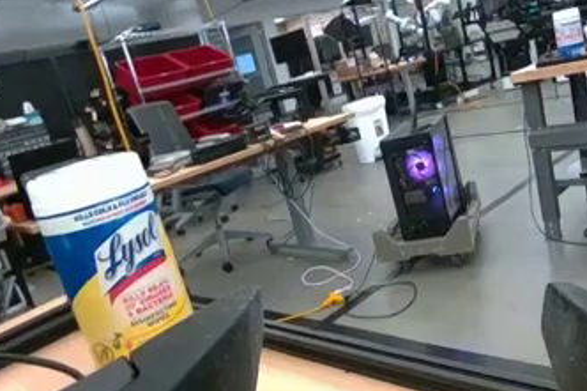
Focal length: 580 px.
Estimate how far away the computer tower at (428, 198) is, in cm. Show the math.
True size ≈ 48.6 cm
Endpoints: (413, 131), (437, 236)
Apparent size = √((437 - 413)² + (236 - 131)²) = 108 px
Distance from the camera = focal length · true size / apparent size = 580 · 48.6 / 108 = 261.0 cm
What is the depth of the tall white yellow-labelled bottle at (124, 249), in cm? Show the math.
True size ≈ 9.7 cm
Endpoints: (60, 274), (164, 234)
Apparent size = √((164 - 60)² + (274 - 234)²) = 111 px
Distance from the camera = focal length · true size / apparent size = 580 · 9.7 / 111 = 50.7 cm
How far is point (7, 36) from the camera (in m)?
4.430
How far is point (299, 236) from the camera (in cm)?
317.9
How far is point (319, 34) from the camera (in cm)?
474.6
